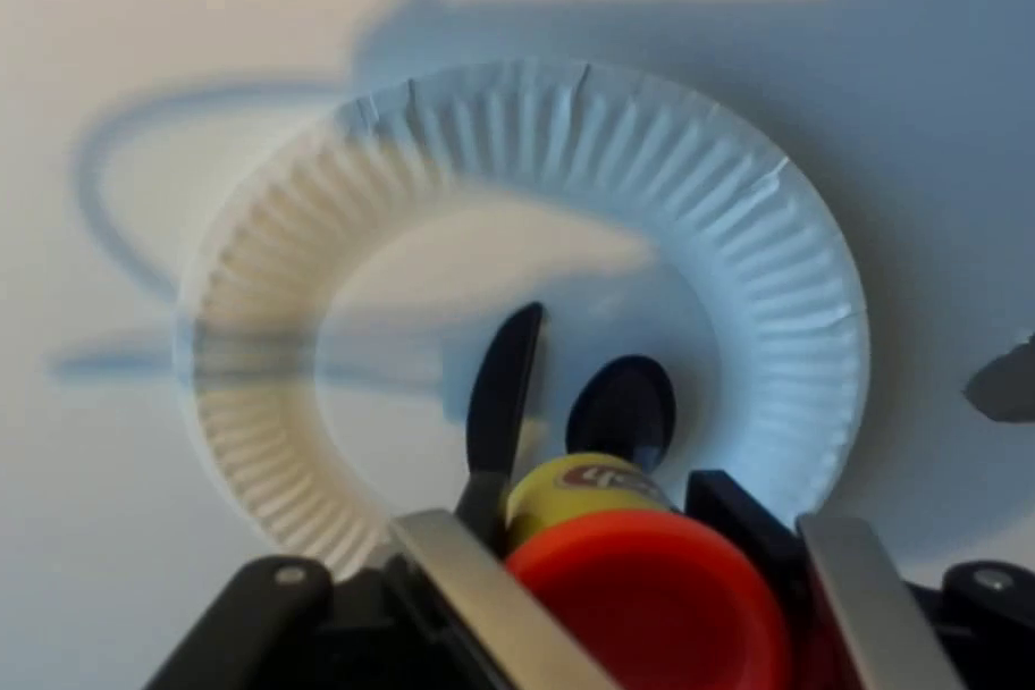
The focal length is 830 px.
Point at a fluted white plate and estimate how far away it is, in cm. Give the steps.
Position in the image: (348, 299)
Edge pixels: (178, 346), (854, 266)
Size in the image = sqrt((854 - 178)^2 + (346 - 266)^2) = 681 px
Actual size ≈ 20.9 cm
Depth = focal length * actual size / size in the image = 830 * 20.9 / 681 = 25.5 cm
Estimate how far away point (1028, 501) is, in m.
0.296
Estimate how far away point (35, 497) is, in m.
0.349
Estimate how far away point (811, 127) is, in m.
0.230
